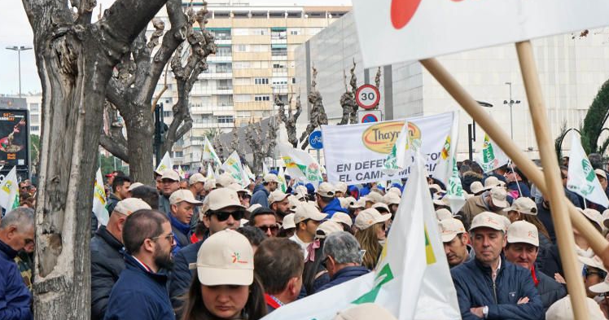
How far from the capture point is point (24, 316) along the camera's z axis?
263 inches

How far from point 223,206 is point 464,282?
219 centimetres

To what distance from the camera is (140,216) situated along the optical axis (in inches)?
225

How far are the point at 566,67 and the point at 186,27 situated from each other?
185ft

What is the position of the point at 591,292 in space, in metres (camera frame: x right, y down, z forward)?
(1.91, 0.88, 6.65)

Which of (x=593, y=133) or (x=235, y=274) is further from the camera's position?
(x=593, y=133)

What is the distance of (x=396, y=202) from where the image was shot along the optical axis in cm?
1132

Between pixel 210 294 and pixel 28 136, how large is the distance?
96.7 feet

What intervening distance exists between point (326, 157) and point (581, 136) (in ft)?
28.9

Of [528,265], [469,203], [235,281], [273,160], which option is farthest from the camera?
[273,160]

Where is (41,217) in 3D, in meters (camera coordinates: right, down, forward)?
(-1.57, 0.34, 6.02)

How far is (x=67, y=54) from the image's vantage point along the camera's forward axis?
6.03 metres

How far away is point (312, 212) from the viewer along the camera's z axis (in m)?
8.69

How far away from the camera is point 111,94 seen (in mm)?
15823

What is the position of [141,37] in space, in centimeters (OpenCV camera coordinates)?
(-281, -210, 1730)

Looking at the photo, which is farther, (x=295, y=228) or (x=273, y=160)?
(x=273, y=160)

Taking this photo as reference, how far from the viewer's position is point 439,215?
951 centimetres

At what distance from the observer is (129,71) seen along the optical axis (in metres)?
19.5

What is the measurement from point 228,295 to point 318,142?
694 inches

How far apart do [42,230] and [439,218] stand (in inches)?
175

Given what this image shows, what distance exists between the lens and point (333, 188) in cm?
1321

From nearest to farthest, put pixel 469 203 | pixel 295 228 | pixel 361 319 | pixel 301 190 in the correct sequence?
pixel 361 319
pixel 295 228
pixel 469 203
pixel 301 190

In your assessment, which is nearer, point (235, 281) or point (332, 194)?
point (235, 281)
